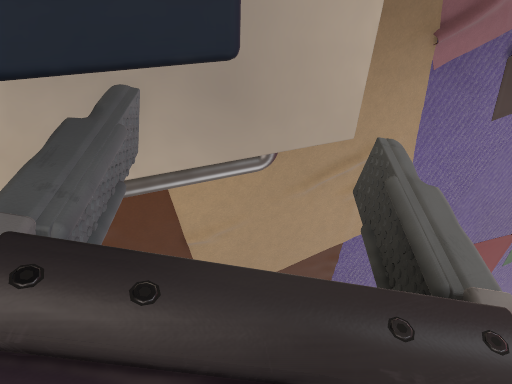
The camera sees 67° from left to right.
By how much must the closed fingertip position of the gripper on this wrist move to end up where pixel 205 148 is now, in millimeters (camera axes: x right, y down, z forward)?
(-30, -7, 73)

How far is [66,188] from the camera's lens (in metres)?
0.09

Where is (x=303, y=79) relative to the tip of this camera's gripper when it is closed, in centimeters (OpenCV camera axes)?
(2.8, -4.7, 7.2)

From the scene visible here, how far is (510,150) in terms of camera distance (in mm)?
1190

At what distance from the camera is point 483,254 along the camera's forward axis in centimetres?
155.2

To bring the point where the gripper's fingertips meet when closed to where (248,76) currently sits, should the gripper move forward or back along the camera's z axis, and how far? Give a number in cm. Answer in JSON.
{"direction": "forward", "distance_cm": 5.7}

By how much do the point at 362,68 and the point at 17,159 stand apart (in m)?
0.20

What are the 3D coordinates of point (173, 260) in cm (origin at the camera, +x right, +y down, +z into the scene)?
(-1.4, 1.2, 6.7)

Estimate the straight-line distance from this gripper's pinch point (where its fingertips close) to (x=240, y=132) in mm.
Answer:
78

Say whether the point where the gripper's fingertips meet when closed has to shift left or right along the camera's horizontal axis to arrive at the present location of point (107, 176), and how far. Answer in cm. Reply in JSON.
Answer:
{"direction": "left", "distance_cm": 4.4}

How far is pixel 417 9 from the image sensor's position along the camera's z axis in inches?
30.03

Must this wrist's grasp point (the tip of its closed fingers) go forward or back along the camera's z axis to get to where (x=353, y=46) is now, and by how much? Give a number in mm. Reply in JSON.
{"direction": "forward", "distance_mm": 72}

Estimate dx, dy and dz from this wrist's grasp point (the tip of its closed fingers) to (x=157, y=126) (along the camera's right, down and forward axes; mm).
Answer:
(-53, -16, 53)

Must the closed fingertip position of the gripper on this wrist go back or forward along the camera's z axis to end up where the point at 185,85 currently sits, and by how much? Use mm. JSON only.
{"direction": "forward", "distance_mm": 46}

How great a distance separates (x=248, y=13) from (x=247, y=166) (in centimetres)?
13.3

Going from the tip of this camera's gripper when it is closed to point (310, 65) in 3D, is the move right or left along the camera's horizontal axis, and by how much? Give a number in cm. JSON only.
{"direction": "right", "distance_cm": 3.2}

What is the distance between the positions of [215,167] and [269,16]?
12.8 centimetres

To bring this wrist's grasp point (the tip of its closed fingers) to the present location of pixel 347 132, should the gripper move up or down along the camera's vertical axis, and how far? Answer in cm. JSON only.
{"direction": "up", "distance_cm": 2.2}

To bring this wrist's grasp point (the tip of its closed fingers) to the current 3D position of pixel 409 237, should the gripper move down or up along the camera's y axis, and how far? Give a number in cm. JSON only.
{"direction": "down", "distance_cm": 3.2}

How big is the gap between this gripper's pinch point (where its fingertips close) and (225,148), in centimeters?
8.1
